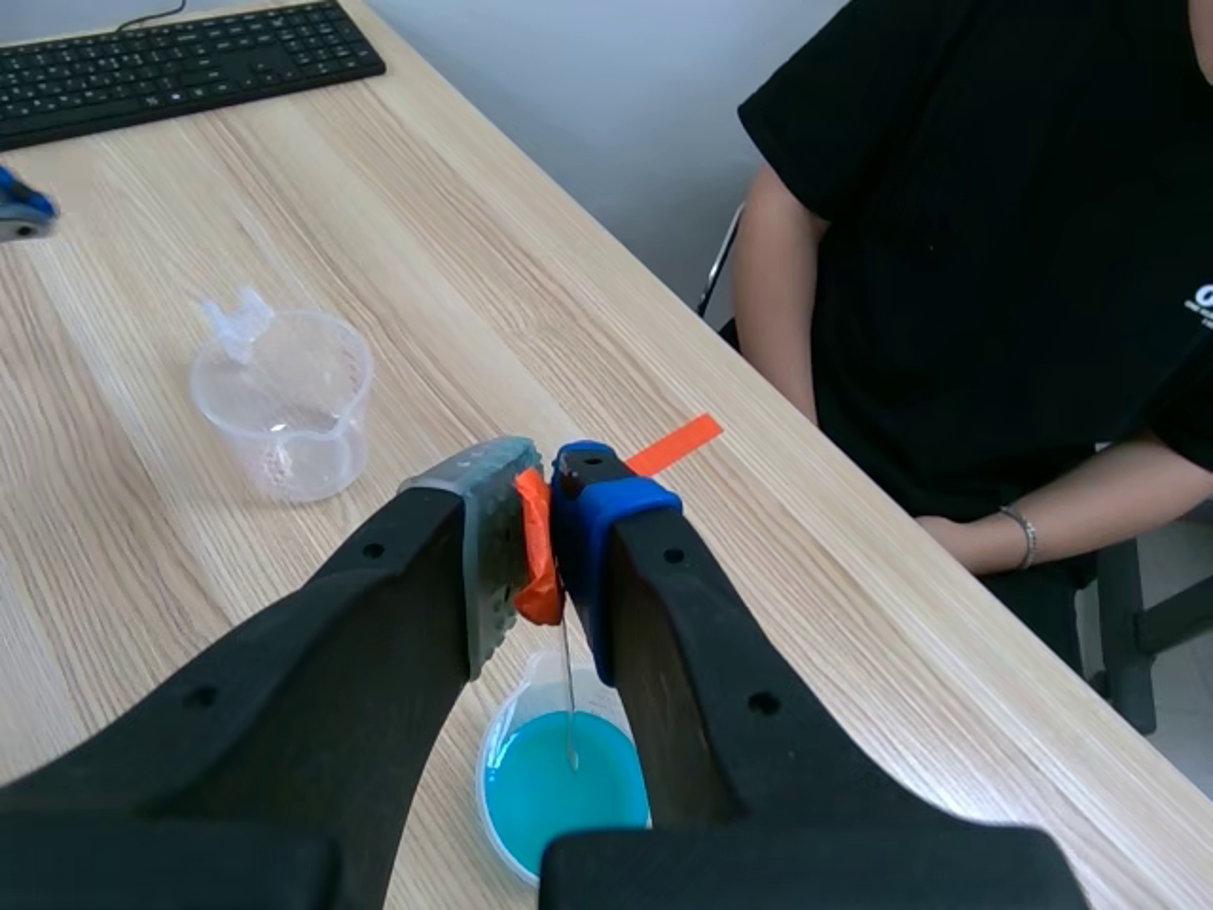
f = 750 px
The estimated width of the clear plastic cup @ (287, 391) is nine centimetres.
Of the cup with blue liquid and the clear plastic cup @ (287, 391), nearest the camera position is the cup with blue liquid.
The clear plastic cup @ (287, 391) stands nine centimetres high.
